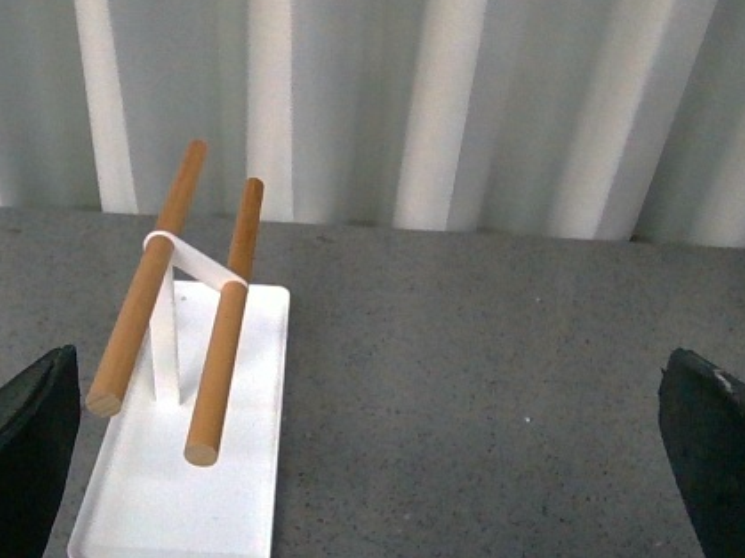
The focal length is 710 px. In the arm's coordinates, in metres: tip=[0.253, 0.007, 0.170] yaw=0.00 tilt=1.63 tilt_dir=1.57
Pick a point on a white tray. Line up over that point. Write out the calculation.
White tray: pixel (162, 519)
Spot straight below the gripper: below the image
Offset right in the image: about -0.079 m
Offset up in the image: about 0.205 m
Image right, in the arm's axes = (cos(yaw), sin(yaw)) = (cos(0.00), sin(0.00)) = (1.000, 0.000)
Image up, in the arm's axes = (-sin(yaw), cos(yaw)) = (0.000, 1.000)
Move = offset right * image right + offset up * image up = -0.079 * (1.000, 0.000) + 0.205 * (0.000, 1.000) = (-0.079, 0.205) m
New position = tip + move = (0.253, 0.007) + (-0.079, 0.205) = (0.174, 0.212) m
Distance to move = sqrt((-0.079)^2 + 0.205^2) = 0.220 m
Lined up already (within 0.02 m)? 0.220 >= 0.02, so no
